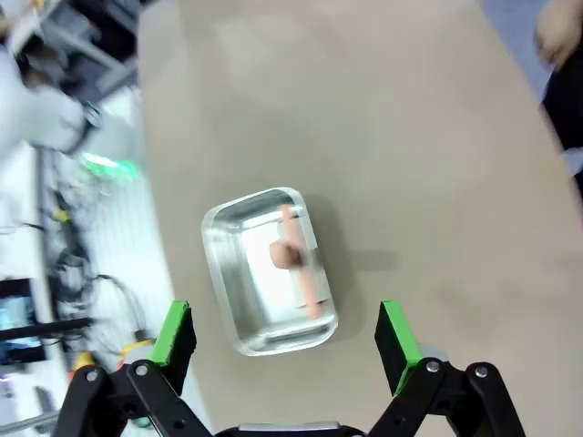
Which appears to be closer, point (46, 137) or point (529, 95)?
point (529, 95)

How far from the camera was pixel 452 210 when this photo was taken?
361 millimetres

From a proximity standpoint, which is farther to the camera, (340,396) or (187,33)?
(187,33)

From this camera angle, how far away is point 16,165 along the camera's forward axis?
0.863 metres

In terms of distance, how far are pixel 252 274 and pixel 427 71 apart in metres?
0.360

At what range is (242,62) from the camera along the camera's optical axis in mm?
464

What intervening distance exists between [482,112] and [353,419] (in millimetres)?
429

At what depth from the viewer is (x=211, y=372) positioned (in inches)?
17.28

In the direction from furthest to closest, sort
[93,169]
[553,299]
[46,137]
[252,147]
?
[93,169], [46,137], [252,147], [553,299]

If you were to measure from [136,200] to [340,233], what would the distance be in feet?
1.664

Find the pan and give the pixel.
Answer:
(269, 270)

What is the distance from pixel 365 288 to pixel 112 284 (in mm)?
609

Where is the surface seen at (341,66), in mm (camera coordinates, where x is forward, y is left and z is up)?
(417, -67, 217)

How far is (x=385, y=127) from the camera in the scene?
0.393 m

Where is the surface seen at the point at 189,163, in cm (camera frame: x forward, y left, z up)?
(47.7, 15.7, 9.2)

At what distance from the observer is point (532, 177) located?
0.331 m

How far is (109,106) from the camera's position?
2.351 ft

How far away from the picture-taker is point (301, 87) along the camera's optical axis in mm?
431
